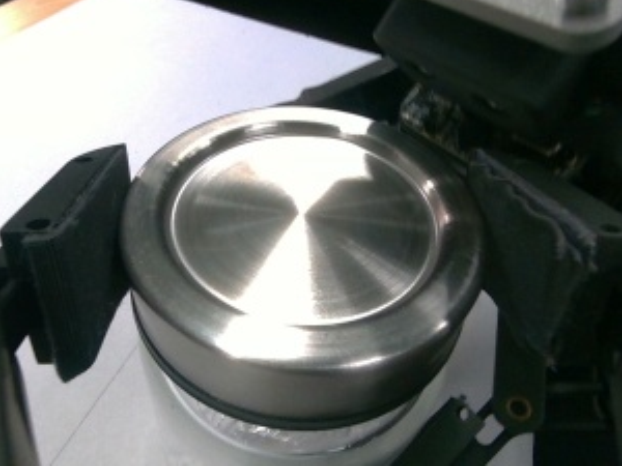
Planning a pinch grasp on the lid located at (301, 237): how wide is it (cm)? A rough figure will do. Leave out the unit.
7

